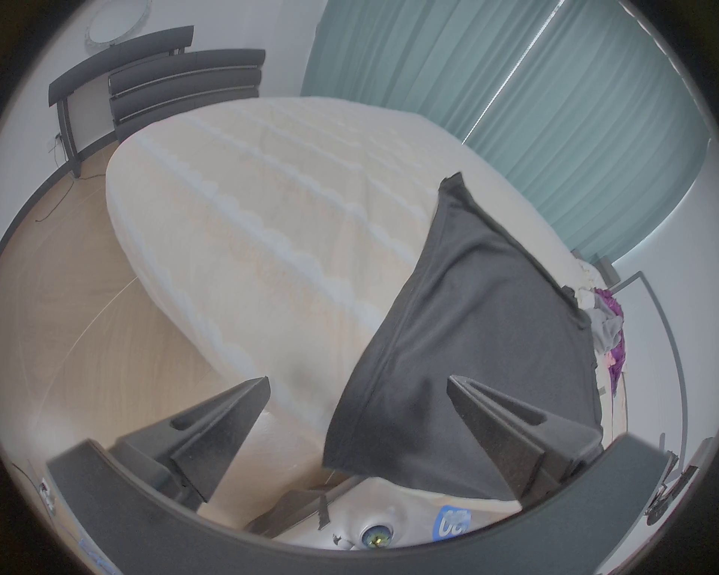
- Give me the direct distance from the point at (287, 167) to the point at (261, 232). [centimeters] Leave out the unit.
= 9.7
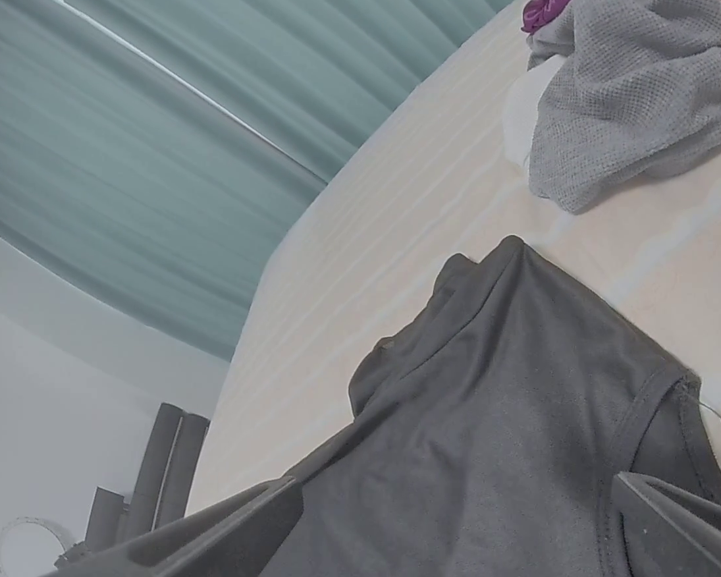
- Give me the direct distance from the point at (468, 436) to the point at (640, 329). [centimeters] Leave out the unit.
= 11.5
